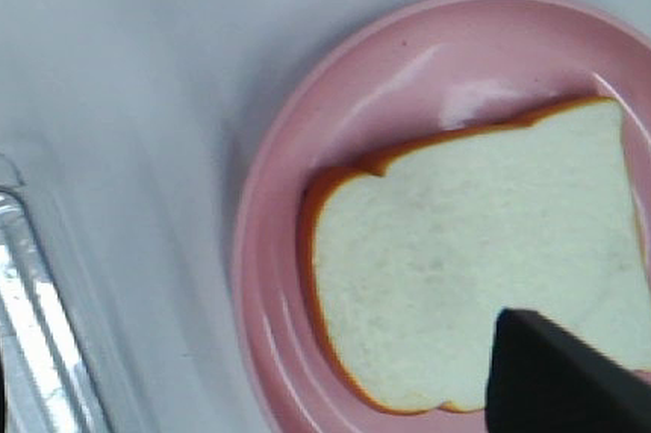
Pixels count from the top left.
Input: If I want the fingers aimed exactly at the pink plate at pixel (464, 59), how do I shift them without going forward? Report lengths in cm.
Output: right by 8.9 centimeters, then up by 0.9 centimeters
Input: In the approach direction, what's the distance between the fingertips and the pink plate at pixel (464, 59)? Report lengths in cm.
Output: 18.7 centimeters
